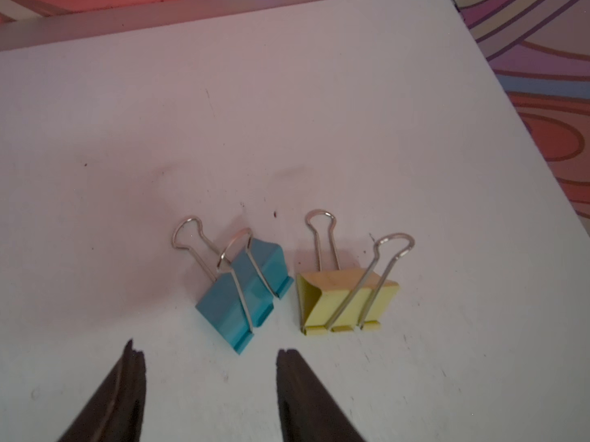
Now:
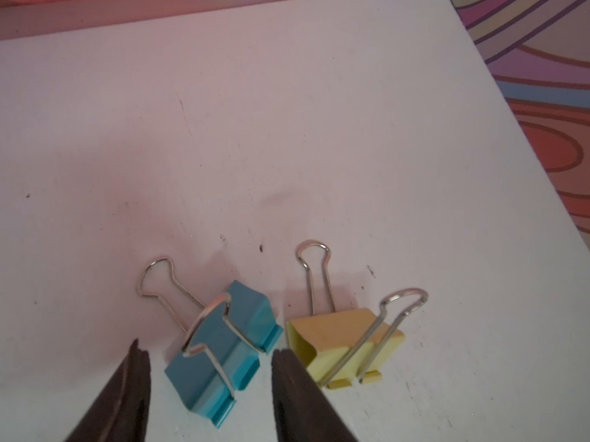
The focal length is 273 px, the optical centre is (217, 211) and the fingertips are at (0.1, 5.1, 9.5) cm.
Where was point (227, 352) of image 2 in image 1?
[248, 279]
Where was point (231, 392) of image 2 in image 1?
[250, 327]
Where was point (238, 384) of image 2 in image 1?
[256, 322]
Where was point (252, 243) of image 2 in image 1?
[267, 210]
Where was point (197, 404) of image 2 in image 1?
[223, 327]
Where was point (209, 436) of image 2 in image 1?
[232, 361]
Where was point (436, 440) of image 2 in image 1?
[432, 387]
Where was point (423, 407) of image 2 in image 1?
[419, 357]
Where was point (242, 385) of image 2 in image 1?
[259, 323]
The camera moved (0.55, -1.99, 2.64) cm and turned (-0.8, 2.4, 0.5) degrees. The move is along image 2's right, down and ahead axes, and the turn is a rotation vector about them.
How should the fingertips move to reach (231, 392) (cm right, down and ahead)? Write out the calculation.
Match in image 1: (250, 327)
Lens distortion: small
With the camera's turn undone = (250, 327) rotated by (0.8, -2.4, -0.5) degrees = (239, 322)
Parallax in y = 322 - 392 = -70 px
Pixels from centre = 322 - 211 = 111 px
Depth = (focal length * move down - pixels from centre * move ahead) / parallax = (273 * (-1.99) - 111 * 2.64) / (-70) = (-543.27 - 293.04) / (-70) = -836.31 / (-70) = 11.9 cm
Right of the camera: about 0.6 cm
Down from the camera: about 7.4 cm
From the fingertips = (right, down, depth) - fingertips = (0.6, 7.4, 11.9) - (0.1, 5.1, 9.5) = (0.5, 2.3, 2.4) cm
Between the fingers? no
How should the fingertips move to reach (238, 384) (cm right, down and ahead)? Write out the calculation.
Match in image 1: (256, 322)
Lens distortion: small
With the camera's turn undone = (256, 322) rotated by (0.8, -2.4, -0.5) degrees = (245, 317)
Parallax in y = 317 - 384 = -67 px
Pixels from centre = 317 - 211 = 106 px
Depth = (focal length * move down - pixels from centre * move ahead) / parallax = (273 * (-1.99) - 106 * 2.64) / (-67) = (-543.27 - 279.84) / (-67) = -823.11 / (-67) = 12.3 cm
Right of the camera: about 1.0 cm
Down from the camera: about 7.3 cm
From the fingertips = (right, down, depth) - fingertips = (1.0, 7.3, 12.3) - (0.1, 5.1, 9.5) = (0.9, 2.2, 2.8) cm
Between the fingers? no
